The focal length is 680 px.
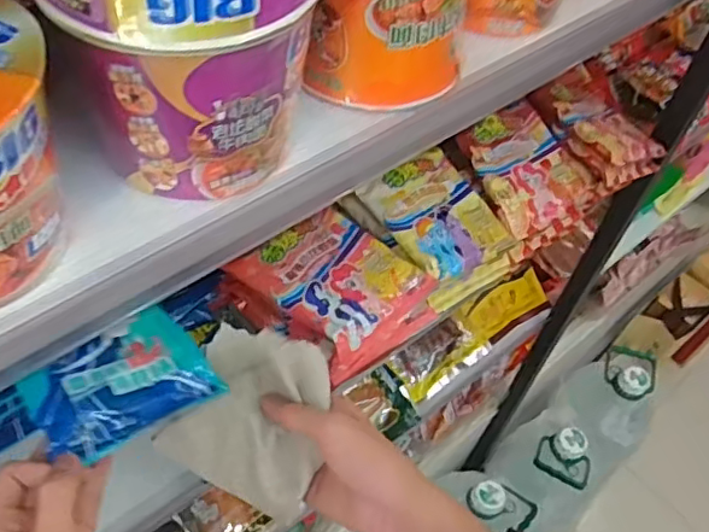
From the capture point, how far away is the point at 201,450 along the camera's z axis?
49.5 centimetres

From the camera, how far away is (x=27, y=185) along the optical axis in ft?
1.015

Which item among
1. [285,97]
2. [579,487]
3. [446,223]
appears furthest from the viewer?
[579,487]

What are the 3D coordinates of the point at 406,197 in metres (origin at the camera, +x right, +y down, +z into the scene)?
(0.052, -0.067, 0.697)

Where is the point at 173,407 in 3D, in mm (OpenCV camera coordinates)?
(-128, 100, 463)

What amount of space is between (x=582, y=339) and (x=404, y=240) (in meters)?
0.945

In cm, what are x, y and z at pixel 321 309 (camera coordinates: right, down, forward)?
(-3.0, 3.9, 59.0)

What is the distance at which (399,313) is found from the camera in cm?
61.8

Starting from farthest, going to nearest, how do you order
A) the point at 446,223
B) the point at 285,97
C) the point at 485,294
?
1. the point at 485,294
2. the point at 446,223
3. the point at 285,97

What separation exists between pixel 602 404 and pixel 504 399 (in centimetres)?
25.0

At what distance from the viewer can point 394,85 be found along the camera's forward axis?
473 millimetres

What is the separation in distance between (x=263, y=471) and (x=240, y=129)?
24.3 cm

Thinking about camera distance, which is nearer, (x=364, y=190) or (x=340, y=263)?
(x=340, y=263)

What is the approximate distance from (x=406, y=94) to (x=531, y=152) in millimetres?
340

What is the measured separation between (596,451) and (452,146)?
3.072ft

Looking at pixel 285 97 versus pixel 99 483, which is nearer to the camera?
pixel 285 97

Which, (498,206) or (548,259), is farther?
(548,259)

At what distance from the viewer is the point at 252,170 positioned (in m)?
0.406

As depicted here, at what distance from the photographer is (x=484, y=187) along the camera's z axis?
747 mm

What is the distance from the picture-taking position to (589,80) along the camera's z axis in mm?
1028

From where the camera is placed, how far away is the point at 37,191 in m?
0.325

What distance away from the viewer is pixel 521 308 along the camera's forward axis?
111.8cm
